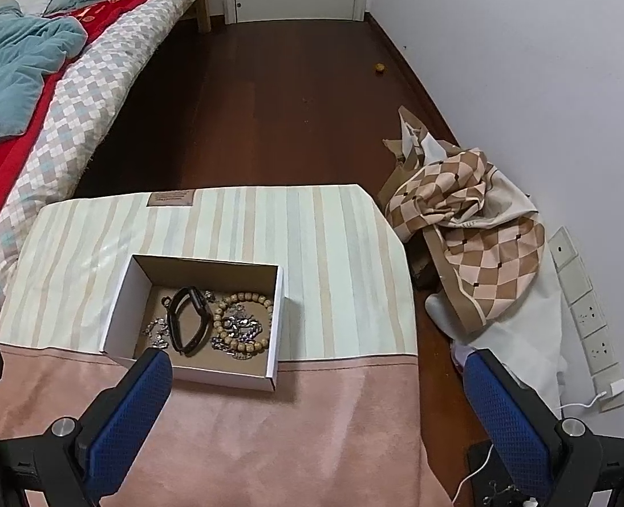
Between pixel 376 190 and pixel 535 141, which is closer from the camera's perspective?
pixel 535 141

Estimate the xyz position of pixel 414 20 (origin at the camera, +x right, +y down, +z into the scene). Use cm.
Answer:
(47.2, -107.8, 131.5)

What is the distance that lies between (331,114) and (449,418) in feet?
3.803

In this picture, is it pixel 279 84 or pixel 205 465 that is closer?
pixel 205 465

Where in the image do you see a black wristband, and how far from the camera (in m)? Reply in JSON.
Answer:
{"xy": [189, 320], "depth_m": 0.391}

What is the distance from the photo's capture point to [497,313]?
66.0cm

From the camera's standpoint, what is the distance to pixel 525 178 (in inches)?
31.59

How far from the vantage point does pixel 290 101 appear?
4.537 feet

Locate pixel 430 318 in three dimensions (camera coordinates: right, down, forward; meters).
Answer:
(0.306, 0.169, 0.865)

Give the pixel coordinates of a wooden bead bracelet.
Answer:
(264, 301)

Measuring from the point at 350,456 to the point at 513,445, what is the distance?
0.964ft

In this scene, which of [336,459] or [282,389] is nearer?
[336,459]

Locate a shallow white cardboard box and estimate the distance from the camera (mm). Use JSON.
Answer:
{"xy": [117, 315], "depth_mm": 327}

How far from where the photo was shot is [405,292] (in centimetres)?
43.6

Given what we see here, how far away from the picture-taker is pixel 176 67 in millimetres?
1567

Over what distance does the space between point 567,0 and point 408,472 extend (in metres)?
0.944

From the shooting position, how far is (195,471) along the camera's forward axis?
299 millimetres

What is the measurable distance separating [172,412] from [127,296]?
5.36 inches

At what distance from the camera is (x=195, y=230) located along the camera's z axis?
0.462 metres

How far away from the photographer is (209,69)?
1.539m
